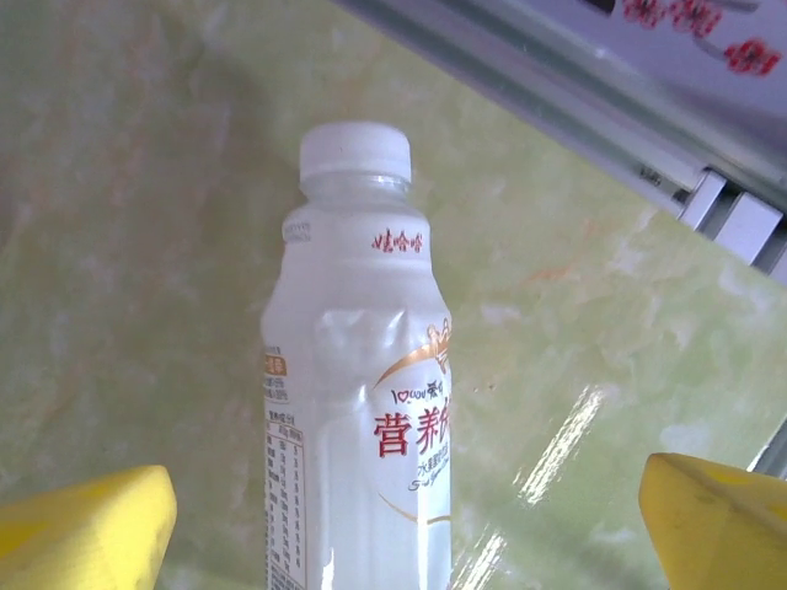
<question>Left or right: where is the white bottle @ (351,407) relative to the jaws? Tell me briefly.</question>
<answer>Easy: left.</answer>
